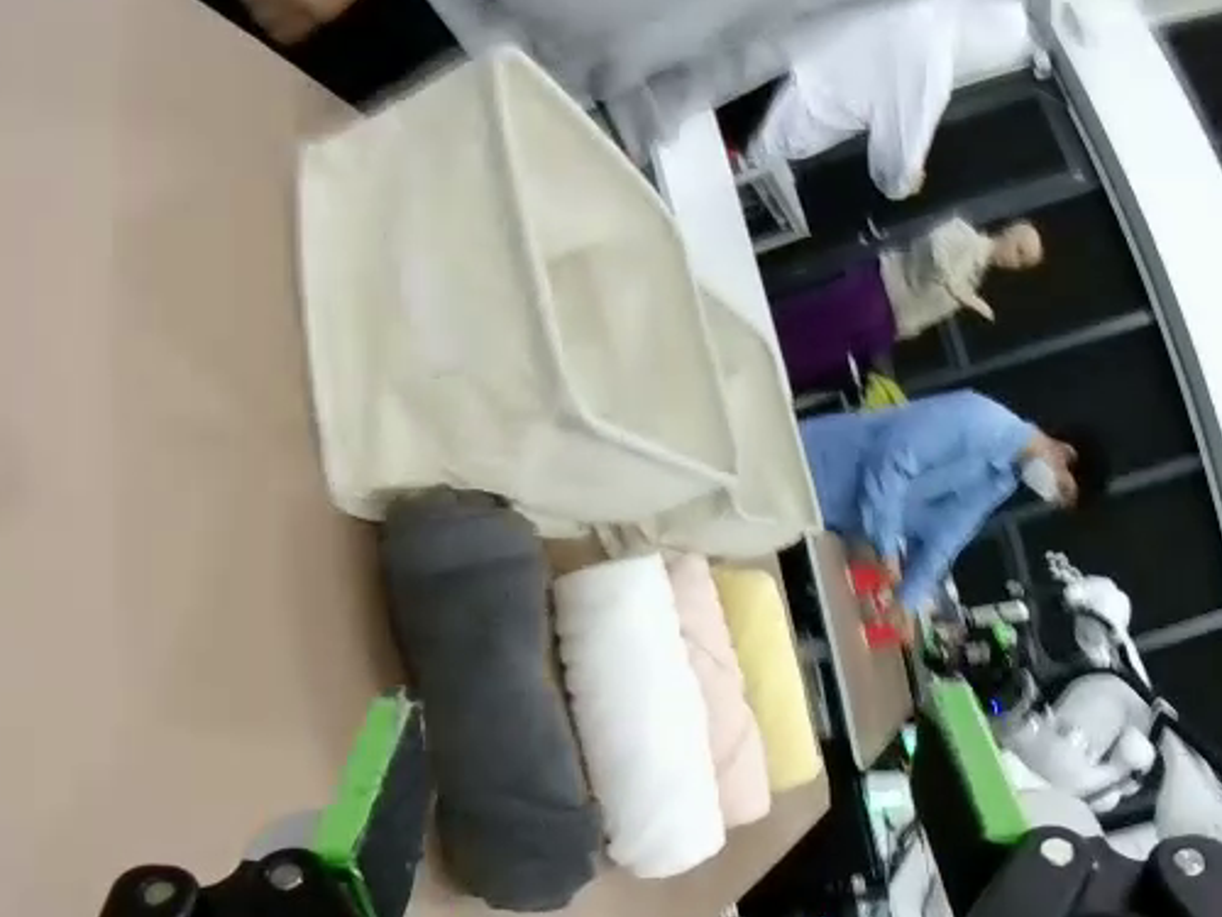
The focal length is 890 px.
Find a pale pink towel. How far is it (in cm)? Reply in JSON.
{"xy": [734, 732], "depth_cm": 65.9}
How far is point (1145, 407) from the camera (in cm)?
394.8
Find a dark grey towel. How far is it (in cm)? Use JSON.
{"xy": [468, 575], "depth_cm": 40.3}
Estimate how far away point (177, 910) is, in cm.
8.2
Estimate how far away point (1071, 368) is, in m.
4.116
